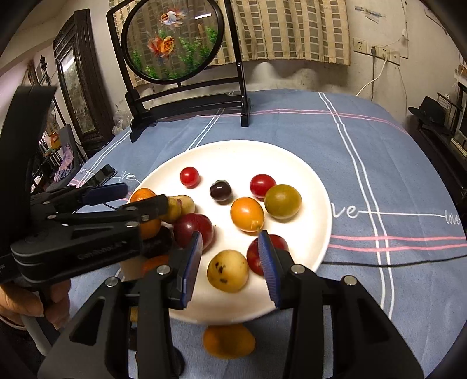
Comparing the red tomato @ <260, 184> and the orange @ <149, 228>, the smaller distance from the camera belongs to the orange.
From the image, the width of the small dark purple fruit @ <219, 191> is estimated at 26mm.
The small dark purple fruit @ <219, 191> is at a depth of 216mm.
